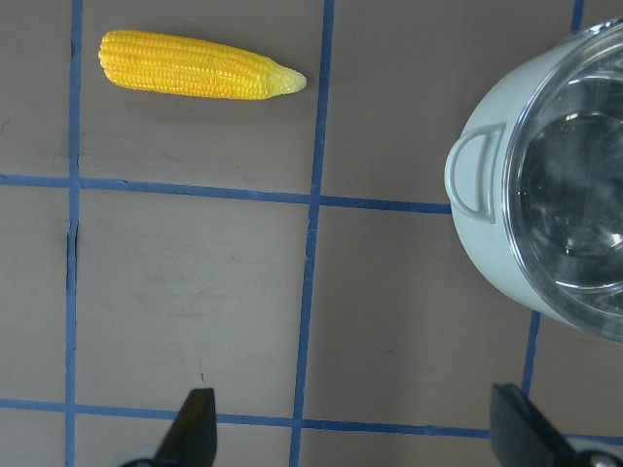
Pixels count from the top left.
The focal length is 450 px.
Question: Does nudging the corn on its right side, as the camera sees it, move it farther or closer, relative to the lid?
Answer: farther

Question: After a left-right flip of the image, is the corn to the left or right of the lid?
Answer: right

